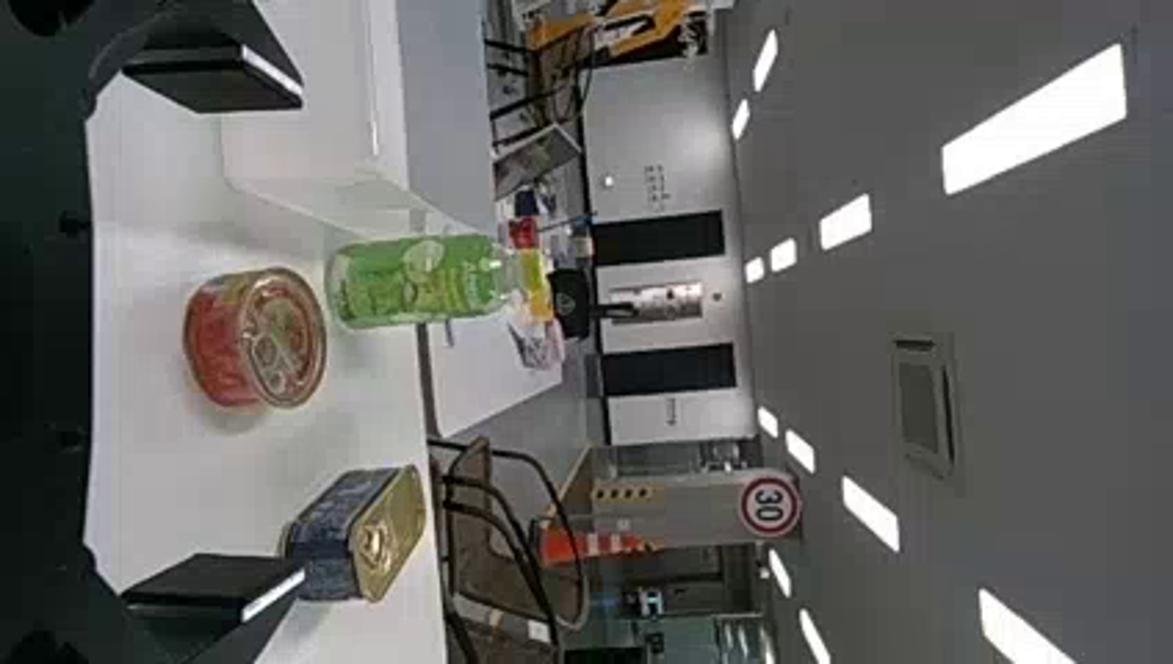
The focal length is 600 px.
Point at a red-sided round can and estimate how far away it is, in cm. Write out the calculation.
Location: (255, 327)
Opposite edges: (186, 338), (325, 338)
Size in the image = 325 - 186 = 139 px
Actual size ≈ 7.5 cm
Distance from the camera = focal length × actual size / size in the image = 600 × 7.5 / 139 = 32.4 cm
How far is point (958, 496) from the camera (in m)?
3.200
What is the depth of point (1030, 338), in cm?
254.7
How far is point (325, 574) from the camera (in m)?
0.345
